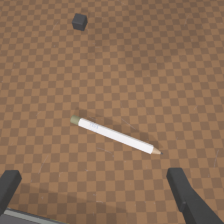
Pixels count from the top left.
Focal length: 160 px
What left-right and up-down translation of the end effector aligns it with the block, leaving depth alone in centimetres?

To aim the arm at the block, jog it 3.1 centimeters to the left and 7.9 centimeters up.

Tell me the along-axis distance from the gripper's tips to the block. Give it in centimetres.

Only counting the approach direction, the block is forward of the fingertip plane by 19.5 centimeters.

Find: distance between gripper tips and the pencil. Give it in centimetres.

Distance from the claw tips to the pencil is estimated at 9.0 centimeters.

